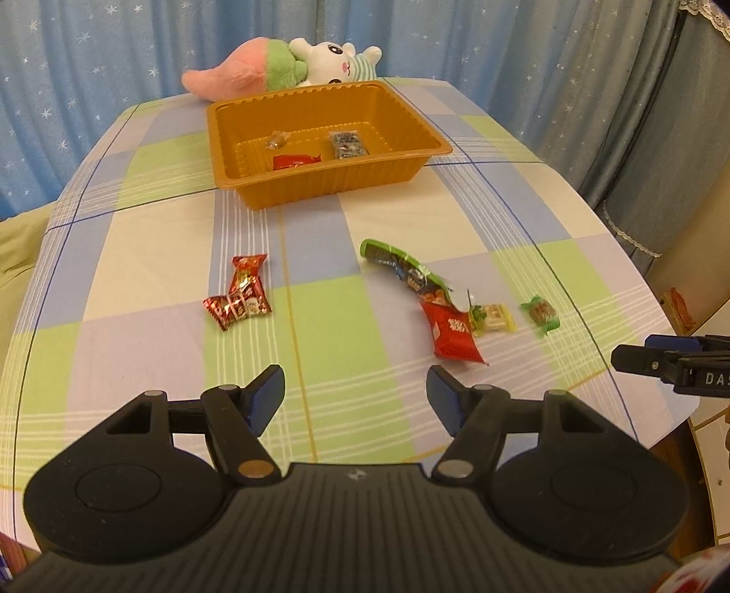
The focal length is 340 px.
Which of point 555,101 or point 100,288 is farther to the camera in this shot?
point 555,101

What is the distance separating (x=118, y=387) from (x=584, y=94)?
1.50 metres

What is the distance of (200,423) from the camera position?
0.279 ft

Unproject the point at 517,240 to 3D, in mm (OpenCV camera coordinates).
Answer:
(192, -59, 377)

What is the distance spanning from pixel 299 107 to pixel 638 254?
4.633 ft

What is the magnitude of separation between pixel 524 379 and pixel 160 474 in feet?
0.95

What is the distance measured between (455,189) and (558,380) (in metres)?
0.28

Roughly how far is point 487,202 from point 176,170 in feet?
1.43

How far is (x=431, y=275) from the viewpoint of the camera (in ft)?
0.97

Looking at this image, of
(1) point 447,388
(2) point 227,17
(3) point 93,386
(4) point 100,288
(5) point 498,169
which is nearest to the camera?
(1) point 447,388

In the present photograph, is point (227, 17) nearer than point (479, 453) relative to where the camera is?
No

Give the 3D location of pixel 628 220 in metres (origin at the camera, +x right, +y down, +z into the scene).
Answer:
(1.080, -0.274, 1.017)

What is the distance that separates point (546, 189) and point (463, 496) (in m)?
0.53

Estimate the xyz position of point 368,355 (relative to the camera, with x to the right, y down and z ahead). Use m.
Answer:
(0.009, 0.054, 0.276)

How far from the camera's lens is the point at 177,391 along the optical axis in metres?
0.24

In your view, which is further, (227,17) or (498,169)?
(227,17)

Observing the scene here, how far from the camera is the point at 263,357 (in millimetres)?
267

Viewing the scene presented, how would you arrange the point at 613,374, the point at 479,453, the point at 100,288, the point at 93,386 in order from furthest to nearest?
the point at 100,288 → the point at 613,374 → the point at 93,386 → the point at 479,453

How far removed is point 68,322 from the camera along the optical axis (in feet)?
0.86

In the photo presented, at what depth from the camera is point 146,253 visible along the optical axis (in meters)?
0.33

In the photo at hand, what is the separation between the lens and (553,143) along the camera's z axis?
3.680 ft

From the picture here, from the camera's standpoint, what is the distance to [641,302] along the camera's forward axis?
33.0cm

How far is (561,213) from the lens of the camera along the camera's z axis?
0.42 m
